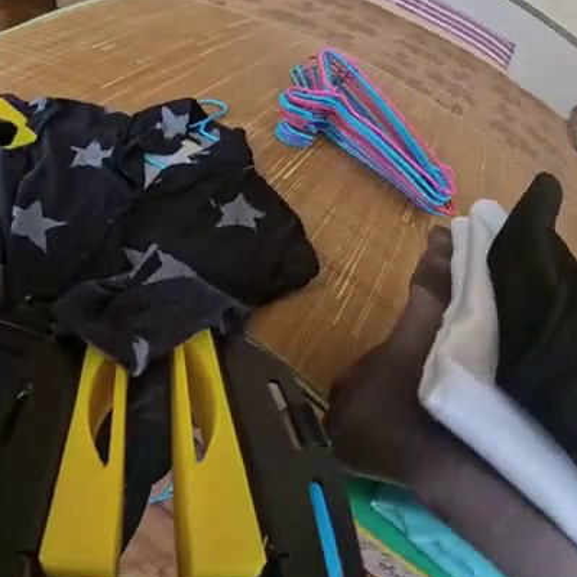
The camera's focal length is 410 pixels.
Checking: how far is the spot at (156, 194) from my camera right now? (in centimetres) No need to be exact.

About 79 centimetres.

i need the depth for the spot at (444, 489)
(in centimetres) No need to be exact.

About 32 centimetres.

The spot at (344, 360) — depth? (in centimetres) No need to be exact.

About 78 centimetres.

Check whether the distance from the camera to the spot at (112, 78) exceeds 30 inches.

Yep.

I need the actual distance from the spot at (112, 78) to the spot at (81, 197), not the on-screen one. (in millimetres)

About 617 millimetres.

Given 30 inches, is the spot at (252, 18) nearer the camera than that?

Nope.

